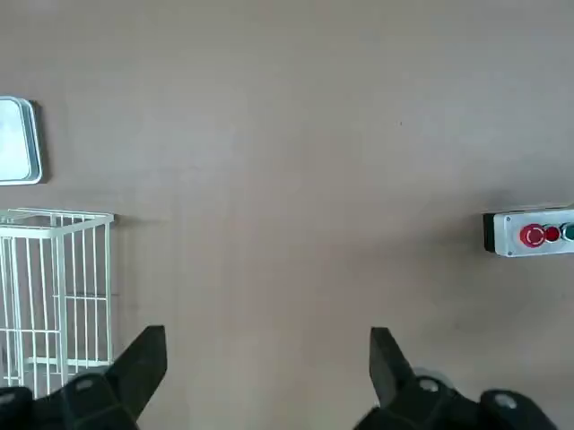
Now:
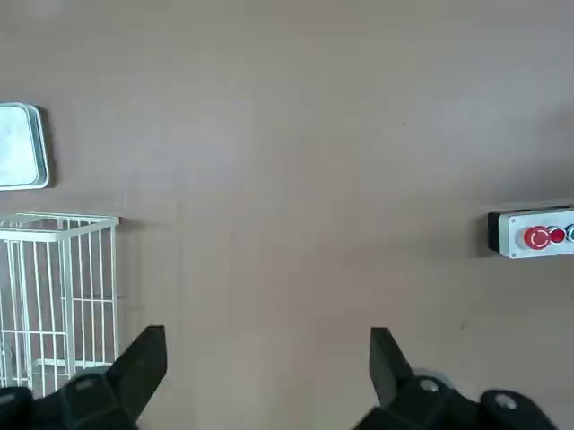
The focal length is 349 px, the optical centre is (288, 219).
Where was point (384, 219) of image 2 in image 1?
[381, 218]
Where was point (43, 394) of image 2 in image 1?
[38, 394]
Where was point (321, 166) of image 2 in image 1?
[318, 164]
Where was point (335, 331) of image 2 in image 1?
[331, 330]
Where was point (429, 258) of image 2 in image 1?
[425, 258]
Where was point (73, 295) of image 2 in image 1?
[66, 292]
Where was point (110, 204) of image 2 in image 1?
[105, 201]
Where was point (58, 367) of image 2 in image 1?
[51, 366]
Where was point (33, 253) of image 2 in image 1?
[26, 249]
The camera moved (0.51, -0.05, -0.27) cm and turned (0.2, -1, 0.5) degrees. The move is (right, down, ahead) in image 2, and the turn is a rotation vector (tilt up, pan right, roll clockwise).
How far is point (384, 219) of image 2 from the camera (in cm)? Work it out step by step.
Match in image 1: (381, 218)
Lens distortion: small
With the camera's turn undone = (381, 218) rotated by (-0.2, 1, -0.5) degrees = (388, 218)
Parallax in x = 388 - 384 = 4 px, too small to triangulate
Depth ≈ 63.2 cm
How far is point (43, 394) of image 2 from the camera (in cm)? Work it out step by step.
Match in image 1: (38, 394)
Lens distortion: small
With the camera's turn undone = (38, 394) rotated by (-0.2, 1, -0.5) degrees = (48, 396)
Parallax in x = 48 - 43 = 5 px, too small to triangulate
Depth ≈ 68.9 cm
